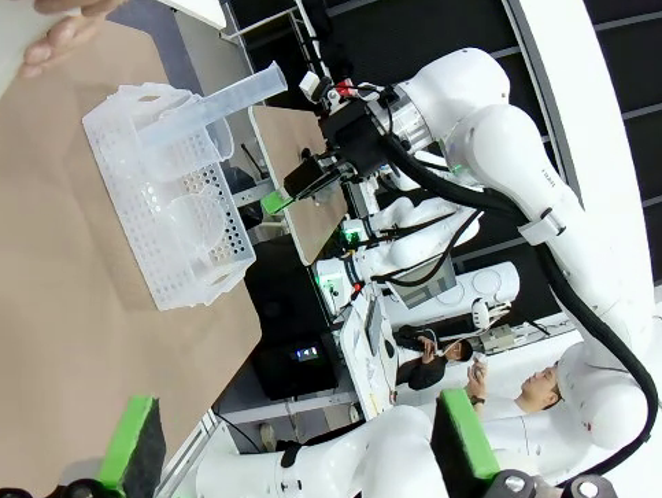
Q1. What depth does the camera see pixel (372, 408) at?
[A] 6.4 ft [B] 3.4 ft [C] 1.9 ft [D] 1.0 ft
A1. [A]

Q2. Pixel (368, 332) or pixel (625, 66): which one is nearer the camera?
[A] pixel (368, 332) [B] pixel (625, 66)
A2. [A]

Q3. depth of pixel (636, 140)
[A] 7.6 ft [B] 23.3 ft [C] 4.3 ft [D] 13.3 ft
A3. [D]

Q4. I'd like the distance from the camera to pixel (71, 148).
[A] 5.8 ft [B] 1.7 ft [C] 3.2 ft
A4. [B]

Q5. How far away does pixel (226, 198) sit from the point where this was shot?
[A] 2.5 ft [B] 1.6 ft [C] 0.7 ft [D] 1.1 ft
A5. [A]

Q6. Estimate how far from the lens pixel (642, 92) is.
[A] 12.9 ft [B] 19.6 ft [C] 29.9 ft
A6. [A]

